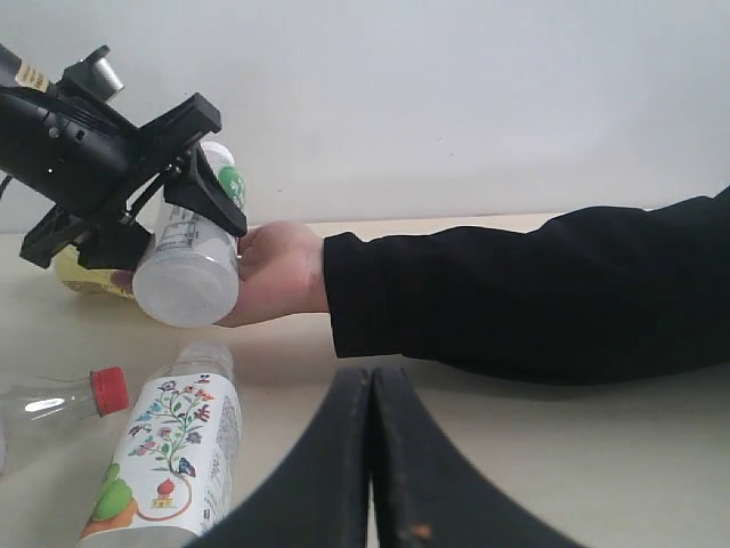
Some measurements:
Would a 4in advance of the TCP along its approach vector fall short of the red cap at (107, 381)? yes
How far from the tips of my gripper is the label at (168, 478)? 19.8cm
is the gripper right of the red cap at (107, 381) yes
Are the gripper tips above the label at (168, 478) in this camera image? yes
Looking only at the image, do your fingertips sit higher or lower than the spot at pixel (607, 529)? higher
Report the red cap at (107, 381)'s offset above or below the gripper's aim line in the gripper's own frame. down 14.8cm
